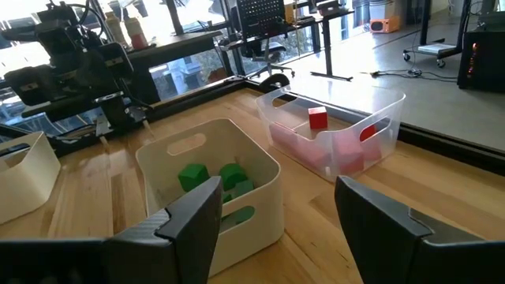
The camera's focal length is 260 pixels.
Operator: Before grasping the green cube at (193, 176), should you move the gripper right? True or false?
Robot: false
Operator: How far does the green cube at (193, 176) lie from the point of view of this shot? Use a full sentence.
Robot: The camera's distance to the green cube at (193, 176) comes out to 359 millimetres.
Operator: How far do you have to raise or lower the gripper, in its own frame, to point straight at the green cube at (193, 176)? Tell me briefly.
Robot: Move the gripper 114 millimetres down.
